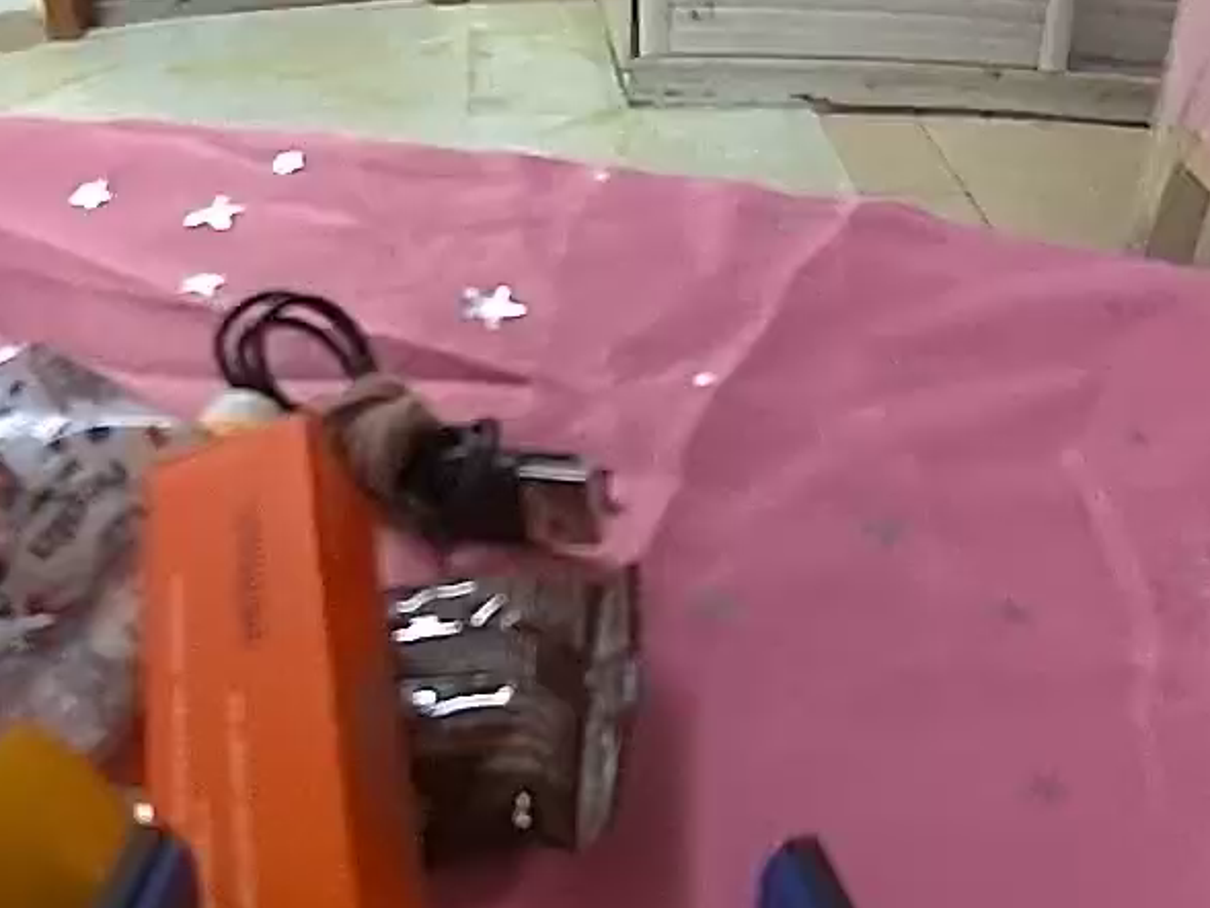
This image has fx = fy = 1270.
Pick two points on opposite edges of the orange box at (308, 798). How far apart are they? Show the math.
True size ≈ 2.8 cm
Edge pixels: (161, 820), (407, 785)
Apparent size = √((407 - 161)² + (820 - 785)²) = 248 px
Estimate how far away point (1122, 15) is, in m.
1.903
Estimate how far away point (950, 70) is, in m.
1.977
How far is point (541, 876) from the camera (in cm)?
15.8
